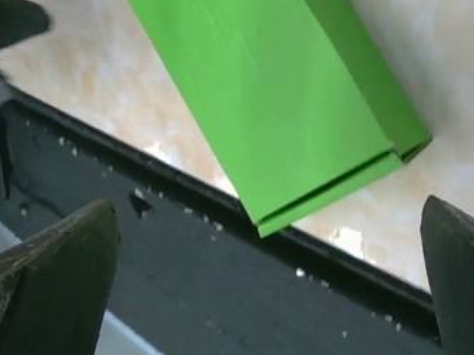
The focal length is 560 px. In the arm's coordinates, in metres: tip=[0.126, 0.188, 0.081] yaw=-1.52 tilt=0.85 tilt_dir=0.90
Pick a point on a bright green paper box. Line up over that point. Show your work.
Bright green paper box: pixel (305, 118)
Where the gripper would land: (377, 152)
Error right in the image ≈ -0.029 m
Error up in the image ≈ 0.006 m
Image right, in the arm's axes = (cos(yaw), sin(yaw)) = (cos(-1.52), sin(-1.52)) = (0.051, -0.999)
Image up, in the arm's axes = (-sin(yaw), cos(yaw)) = (0.999, 0.051)
Move = error right * image right + error up * image up = -0.029 * (0.051, -0.999) + 0.006 * (0.999, 0.051) = (0.005, 0.029) m
New position = tip + move = (0.126, 0.188) + (0.005, 0.029) = (0.131, 0.217) m
Length of the move = sqrt(0.005^2 + 0.029^2) = 0.029 m
Lined up before the move (within 0.02 m)? 0.029 >= 0.02, so no
